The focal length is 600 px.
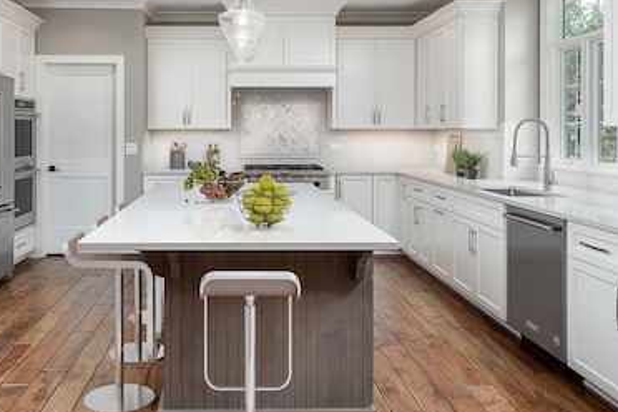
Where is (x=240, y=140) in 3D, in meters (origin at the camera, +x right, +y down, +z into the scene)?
(-0.77, -0.73, 6.62)

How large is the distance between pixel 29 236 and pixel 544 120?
4739mm

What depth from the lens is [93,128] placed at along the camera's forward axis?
5.88 m

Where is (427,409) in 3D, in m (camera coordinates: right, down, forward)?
(0.54, 0.95, 3.02)

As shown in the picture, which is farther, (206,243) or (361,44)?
(361,44)

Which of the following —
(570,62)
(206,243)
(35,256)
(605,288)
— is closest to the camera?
(206,243)

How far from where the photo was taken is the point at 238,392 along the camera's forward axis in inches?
107

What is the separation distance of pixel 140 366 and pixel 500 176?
3434 mm

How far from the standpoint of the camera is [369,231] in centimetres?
262

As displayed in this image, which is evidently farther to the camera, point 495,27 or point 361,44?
point 361,44

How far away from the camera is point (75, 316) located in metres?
4.18

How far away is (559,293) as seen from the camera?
135 inches

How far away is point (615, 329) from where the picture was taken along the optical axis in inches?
117

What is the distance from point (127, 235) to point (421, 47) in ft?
15.7

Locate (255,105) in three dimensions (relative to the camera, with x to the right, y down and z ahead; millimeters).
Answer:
(-604, -1116, 6602)

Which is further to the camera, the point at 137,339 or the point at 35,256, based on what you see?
the point at 35,256

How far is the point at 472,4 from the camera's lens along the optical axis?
5.31 m

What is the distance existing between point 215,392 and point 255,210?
33.2 inches

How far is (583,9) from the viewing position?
4687mm

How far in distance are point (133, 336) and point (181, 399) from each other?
49.7 inches

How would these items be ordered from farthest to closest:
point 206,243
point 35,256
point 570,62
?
point 35,256 → point 570,62 → point 206,243

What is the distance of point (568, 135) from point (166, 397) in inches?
149

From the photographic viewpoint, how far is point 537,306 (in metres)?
3.67
